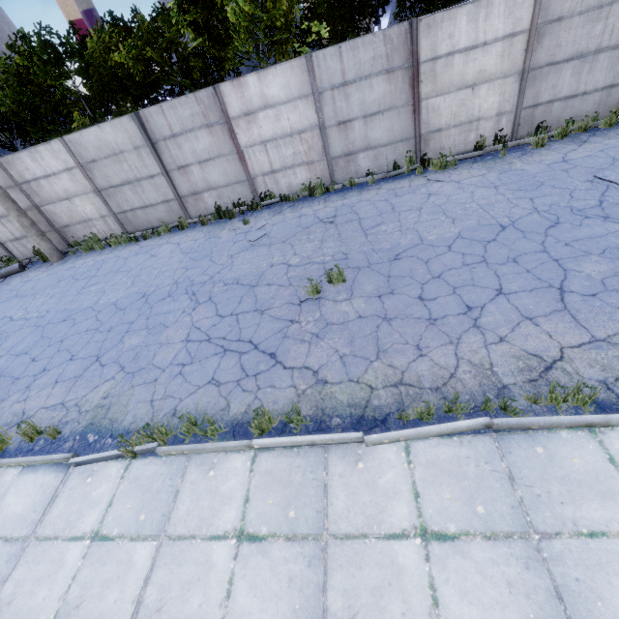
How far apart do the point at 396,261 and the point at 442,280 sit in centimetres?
115

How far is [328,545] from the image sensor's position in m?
3.23

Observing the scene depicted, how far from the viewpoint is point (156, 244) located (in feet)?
36.9

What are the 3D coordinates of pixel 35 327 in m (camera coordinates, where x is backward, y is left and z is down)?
(-8.72, 7.72, 0.50)

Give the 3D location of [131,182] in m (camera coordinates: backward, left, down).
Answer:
(-11.39, 6.57, -4.68)

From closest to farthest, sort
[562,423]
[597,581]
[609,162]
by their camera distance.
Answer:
[597,581]
[562,423]
[609,162]

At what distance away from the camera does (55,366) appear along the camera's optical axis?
702 cm

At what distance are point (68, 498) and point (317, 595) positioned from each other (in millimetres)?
3815

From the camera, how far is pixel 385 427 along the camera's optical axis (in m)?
4.02

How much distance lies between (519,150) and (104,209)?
14.7m

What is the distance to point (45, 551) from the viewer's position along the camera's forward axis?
155 inches

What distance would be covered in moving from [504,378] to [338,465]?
2.46 metres

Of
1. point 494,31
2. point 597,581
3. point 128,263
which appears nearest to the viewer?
point 597,581

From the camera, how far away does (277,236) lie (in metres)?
9.14

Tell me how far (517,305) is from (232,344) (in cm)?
501

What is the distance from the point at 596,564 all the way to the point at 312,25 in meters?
14.9

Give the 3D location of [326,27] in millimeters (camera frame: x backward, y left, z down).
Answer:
(-11547, -631, -10518)

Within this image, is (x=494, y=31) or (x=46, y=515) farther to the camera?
(x=494, y=31)

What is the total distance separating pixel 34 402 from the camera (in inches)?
245

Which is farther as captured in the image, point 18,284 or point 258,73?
point 18,284

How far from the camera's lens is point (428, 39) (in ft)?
27.0

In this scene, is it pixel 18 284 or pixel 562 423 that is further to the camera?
pixel 18 284

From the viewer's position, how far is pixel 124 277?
9.76 m
